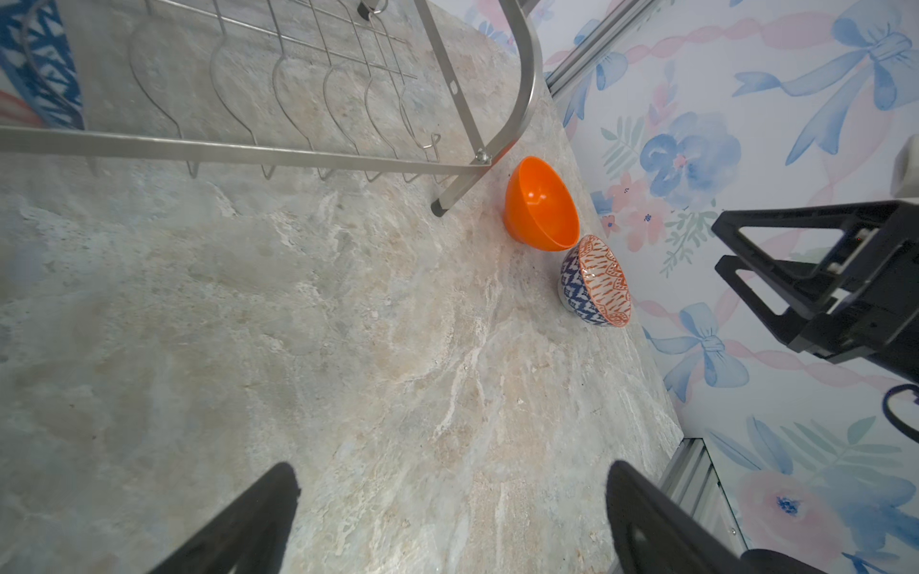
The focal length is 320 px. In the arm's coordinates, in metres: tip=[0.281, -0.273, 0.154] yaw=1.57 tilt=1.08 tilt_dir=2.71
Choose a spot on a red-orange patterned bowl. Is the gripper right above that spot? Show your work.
Red-orange patterned bowl: at (599, 281)
Going straight down, the gripper lands at: (312, 469)
Gap right in the picture ≈ 0.350 m
Gap up in the picture ≈ 0.220 m
Picture right, in the arm's axes = (cos(yaw), sin(yaw)) = (cos(1.57), sin(1.57)) = (0.001, 1.000)
Picture up, in the arm's axes = (-sin(yaw), cos(yaw)) = (-1.000, 0.001)
Move = gap right · picture right + gap up · picture up = 0.350 · (0.001, 1.000) + 0.220 · (-1.000, 0.001) = (-0.220, 0.350) m
New position = tip + move = (0.281, -0.273) + (-0.220, 0.350) = (0.061, 0.077) m
Distance to move = √((-0.220)² + 0.350²) = 0.413 m
Lined up (within 0.02 m)? 0.413 ≥ 0.02, so no
